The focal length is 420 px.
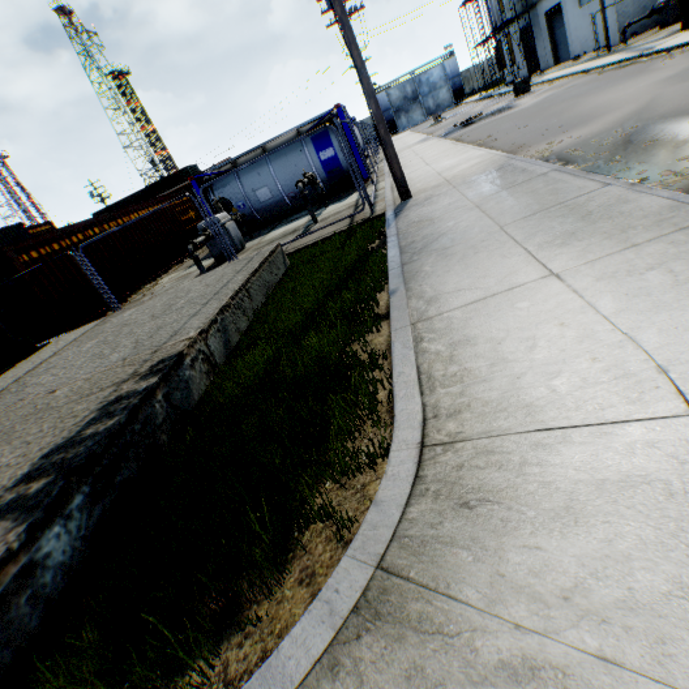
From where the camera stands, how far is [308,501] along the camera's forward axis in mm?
2523

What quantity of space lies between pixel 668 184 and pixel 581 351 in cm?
355

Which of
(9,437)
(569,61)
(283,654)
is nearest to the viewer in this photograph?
(283,654)

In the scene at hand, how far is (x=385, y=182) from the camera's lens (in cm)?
1418

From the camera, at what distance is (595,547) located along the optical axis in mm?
1611

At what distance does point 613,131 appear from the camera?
7.87m

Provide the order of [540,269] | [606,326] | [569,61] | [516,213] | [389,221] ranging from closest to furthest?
[606,326]
[540,269]
[516,213]
[389,221]
[569,61]

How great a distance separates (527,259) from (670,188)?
2.12 m

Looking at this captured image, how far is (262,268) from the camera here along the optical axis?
745cm

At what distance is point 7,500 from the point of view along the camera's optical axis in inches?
122

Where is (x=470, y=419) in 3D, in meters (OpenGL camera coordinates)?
(0.76, -0.45, -2.51)

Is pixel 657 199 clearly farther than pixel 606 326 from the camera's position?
Yes

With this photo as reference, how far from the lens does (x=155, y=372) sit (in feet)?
14.1

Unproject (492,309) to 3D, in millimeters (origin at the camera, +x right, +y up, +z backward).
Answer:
(1264, 298, -3518)

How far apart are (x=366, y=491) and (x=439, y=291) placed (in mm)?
2390

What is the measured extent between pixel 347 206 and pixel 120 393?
10.1 m

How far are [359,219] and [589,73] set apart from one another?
1757 cm

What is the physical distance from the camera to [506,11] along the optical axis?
38.7m

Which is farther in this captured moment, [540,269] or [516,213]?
[516,213]

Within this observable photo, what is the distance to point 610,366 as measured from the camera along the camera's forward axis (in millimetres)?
2381

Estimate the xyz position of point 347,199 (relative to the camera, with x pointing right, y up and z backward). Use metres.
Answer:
(0.13, 5.11, -14.48)

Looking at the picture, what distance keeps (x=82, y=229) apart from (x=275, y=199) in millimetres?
7147
